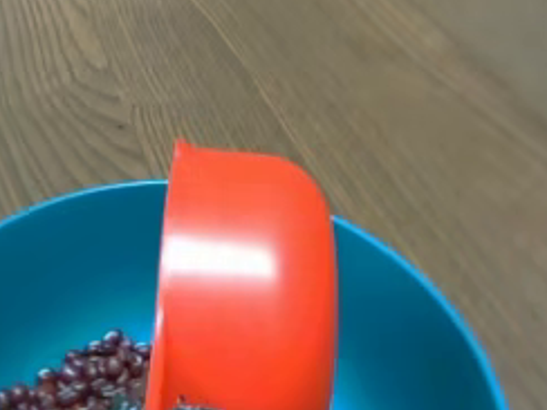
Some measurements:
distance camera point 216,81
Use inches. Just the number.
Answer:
19
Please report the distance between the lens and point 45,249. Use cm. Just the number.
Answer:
24
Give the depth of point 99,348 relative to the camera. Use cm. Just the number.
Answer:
26
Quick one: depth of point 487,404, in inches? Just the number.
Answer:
8
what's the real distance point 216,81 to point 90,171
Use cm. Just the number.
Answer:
12
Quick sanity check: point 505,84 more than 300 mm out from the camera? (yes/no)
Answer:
Yes.
